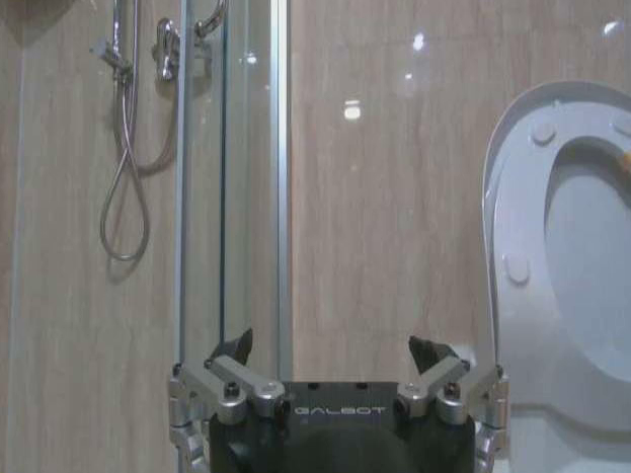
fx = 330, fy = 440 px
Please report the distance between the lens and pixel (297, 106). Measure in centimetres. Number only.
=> 91.3
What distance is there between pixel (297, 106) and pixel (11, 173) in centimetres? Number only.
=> 85.3
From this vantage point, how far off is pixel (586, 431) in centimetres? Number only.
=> 45.0
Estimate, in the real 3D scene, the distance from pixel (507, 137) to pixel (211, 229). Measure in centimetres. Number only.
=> 54.0
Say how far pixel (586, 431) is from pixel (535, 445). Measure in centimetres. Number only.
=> 7.4
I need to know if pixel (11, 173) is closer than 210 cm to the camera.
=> yes
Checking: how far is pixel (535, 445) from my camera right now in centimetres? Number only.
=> 45.0
